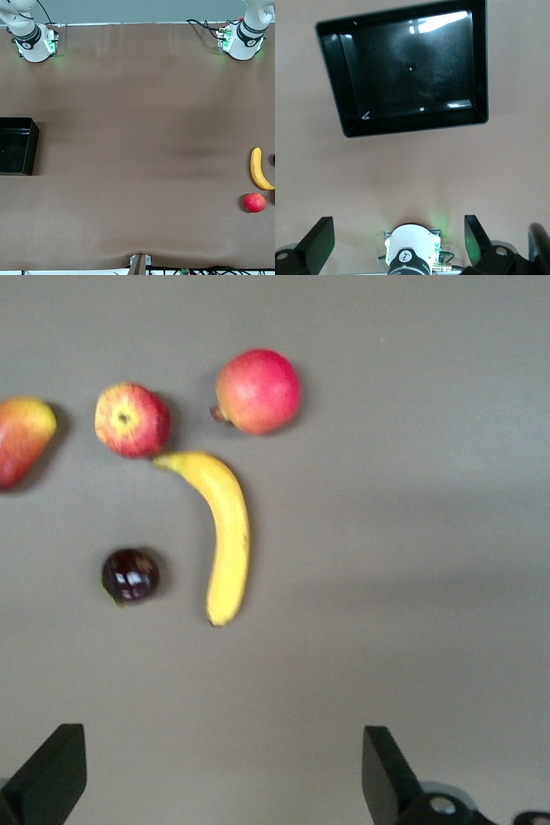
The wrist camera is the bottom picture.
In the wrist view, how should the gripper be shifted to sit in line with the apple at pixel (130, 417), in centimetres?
10.3 cm to the left, 18.0 cm up.
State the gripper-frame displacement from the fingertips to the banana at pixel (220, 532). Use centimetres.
2.3 cm to the left, 7.5 cm up, 32.6 cm forward.
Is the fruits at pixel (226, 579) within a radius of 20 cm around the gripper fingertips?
No.
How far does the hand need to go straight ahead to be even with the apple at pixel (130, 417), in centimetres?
28.7 cm.
